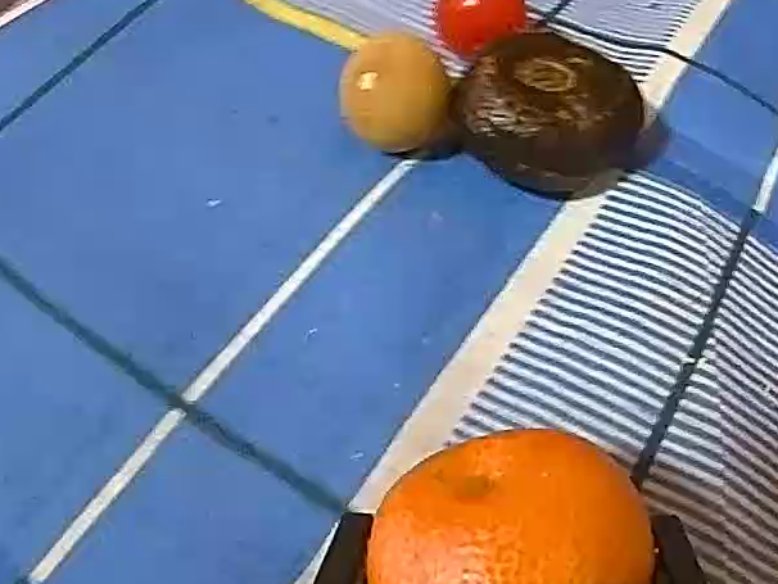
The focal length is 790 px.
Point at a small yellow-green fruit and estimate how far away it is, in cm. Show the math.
Pixel: (393, 80)
Edges: (339, 92), (448, 92)
Apparent size = 448 - 339 = 109 px
True size ≈ 2.5 cm
Distance from the camera = focal length · true size / apparent size = 790 · 2.5 / 109 = 18.1 cm
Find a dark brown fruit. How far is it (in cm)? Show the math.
Pixel: (542, 109)
Edges: (467, 73), (633, 156)
Apparent size = √((633 - 467)² + (156 - 73)²) = 186 px
True size ≈ 4.2 cm
Distance from the camera = focal length · true size / apparent size = 790 · 4.2 / 186 = 17.8 cm
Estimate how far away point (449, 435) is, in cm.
13.9
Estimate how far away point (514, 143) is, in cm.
16.9
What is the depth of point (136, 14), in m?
0.193
